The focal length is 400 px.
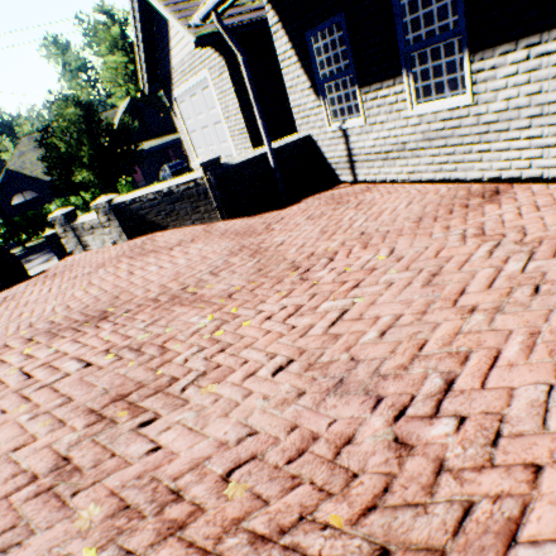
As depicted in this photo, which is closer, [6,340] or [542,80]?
[542,80]

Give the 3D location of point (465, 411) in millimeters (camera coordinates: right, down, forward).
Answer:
(1019, 731, 2127)

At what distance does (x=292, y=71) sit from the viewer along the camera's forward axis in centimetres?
809

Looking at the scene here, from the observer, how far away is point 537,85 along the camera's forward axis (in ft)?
15.1

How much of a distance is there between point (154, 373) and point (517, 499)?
2666 mm

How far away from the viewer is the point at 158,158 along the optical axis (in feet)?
140

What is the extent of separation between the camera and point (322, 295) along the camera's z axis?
390cm

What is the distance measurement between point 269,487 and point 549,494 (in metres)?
1.26

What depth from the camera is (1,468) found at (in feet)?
8.85

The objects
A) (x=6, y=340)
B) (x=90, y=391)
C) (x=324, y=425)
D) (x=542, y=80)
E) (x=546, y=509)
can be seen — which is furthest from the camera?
(x=6, y=340)

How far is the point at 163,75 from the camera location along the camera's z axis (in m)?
13.7

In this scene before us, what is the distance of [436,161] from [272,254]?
9.42 feet

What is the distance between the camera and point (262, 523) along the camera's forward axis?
1.82m

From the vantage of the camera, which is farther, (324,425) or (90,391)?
(90,391)

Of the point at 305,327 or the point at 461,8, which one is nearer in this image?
the point at 305,327

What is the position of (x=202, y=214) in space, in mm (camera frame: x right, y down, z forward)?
(-1438, -1176, 7906)

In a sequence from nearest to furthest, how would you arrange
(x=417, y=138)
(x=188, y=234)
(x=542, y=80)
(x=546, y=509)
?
(x=546, y=509)
(x=542, y=80)
(x=417, y=138)
(x=188, y=234)

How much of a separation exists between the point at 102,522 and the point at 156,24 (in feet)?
45.0

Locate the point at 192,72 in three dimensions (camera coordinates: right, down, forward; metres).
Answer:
(-2.36, -5.60, 11.82)

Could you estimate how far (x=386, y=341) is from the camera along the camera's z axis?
9.57ft

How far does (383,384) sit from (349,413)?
32cm

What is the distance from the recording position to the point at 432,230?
4.62 metres

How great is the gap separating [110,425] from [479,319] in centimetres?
275
